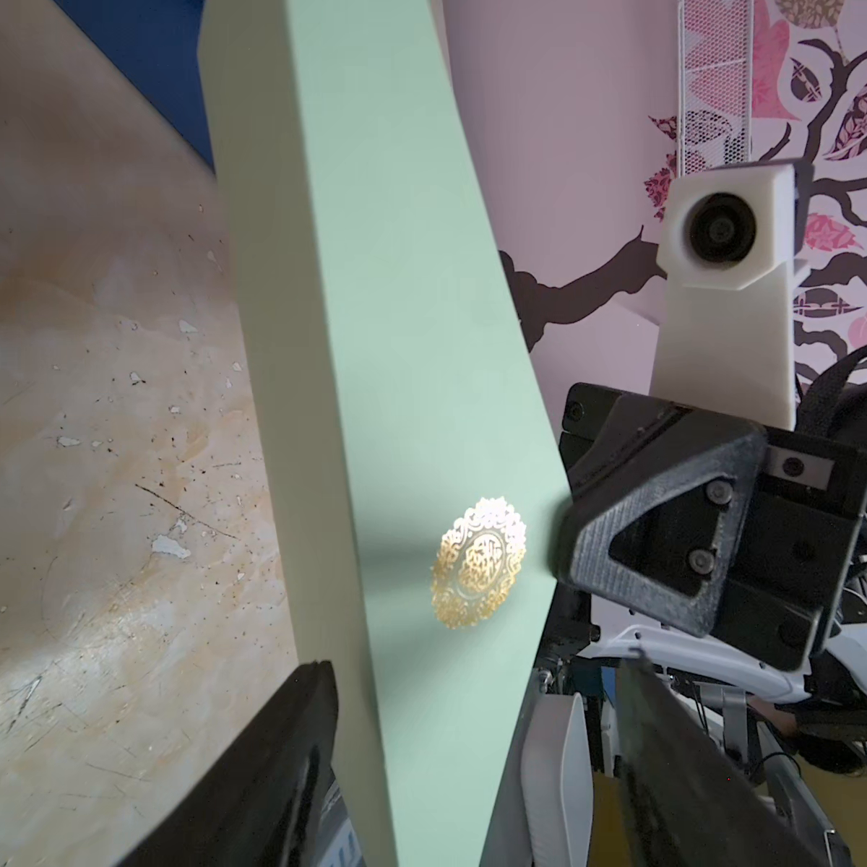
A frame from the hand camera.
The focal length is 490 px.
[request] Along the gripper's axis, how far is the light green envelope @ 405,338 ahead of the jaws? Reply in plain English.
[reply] In the pointing direction, the distance still to close between the jaws and the light green envelope @ 405,338 is 0.7 in.
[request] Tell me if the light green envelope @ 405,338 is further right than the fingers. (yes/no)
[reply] no
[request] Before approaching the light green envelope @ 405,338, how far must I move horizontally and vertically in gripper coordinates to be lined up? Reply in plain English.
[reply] To center the light green envelope @ 405,338 on the tool axis, the gripper moves 0.4 in to the left and 2.4 in up.
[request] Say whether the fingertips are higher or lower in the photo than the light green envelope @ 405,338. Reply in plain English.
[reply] In the photo, the fingertips appear lower than the light green envelope @ 405,338.
